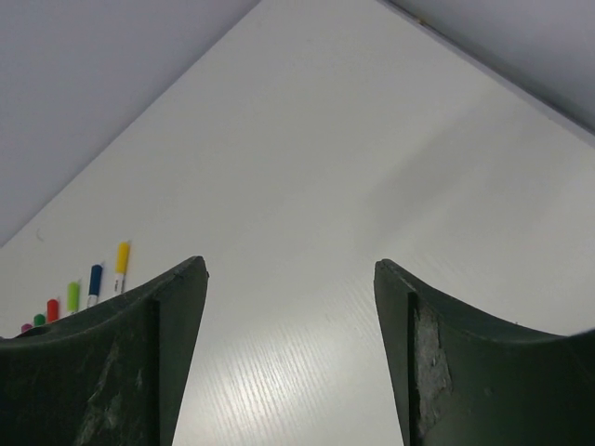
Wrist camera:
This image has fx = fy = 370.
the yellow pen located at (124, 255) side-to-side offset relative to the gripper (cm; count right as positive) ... -23.4
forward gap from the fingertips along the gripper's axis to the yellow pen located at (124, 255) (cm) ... 18.4
